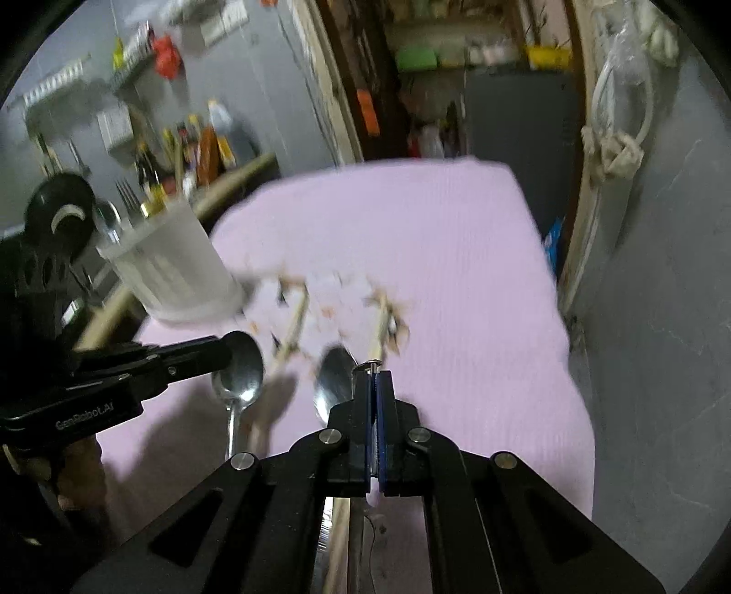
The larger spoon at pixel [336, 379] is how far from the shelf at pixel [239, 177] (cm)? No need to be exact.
71 cm
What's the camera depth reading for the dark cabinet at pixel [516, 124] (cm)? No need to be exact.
76 cm
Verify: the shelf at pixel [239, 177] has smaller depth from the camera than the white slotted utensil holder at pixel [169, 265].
No
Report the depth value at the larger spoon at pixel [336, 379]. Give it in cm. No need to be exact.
16 cm
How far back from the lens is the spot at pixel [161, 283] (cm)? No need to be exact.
22 cm
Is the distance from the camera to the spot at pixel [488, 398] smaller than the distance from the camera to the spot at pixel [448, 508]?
No
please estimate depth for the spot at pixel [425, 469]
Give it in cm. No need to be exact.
7 cm
